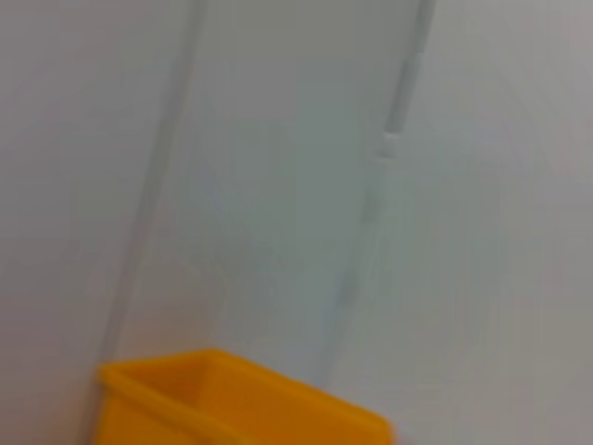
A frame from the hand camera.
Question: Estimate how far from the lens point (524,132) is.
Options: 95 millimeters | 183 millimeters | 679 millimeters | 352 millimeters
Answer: 679 millimeters

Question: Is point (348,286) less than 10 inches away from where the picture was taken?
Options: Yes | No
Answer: No

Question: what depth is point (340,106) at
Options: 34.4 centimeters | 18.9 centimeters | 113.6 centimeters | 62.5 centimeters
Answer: 62.5 centimeters

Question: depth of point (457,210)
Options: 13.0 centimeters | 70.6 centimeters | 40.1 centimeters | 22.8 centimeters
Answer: 70.6 centimeters

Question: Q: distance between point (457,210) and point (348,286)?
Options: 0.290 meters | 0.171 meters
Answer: 0.171 meters

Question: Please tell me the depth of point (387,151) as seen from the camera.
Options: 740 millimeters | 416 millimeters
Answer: 740 millimeters

